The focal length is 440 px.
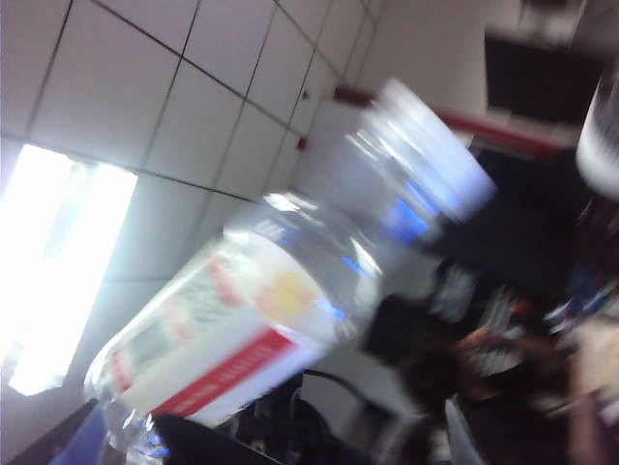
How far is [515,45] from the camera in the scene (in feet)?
3.973

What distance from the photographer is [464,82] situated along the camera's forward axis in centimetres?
294.5

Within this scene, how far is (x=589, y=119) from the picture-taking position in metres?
0.808

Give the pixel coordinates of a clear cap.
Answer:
(435, 156)

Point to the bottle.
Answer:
(290, 291)

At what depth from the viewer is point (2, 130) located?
4.220 feet

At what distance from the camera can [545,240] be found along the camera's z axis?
38.53 inches

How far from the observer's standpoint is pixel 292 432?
0.262m
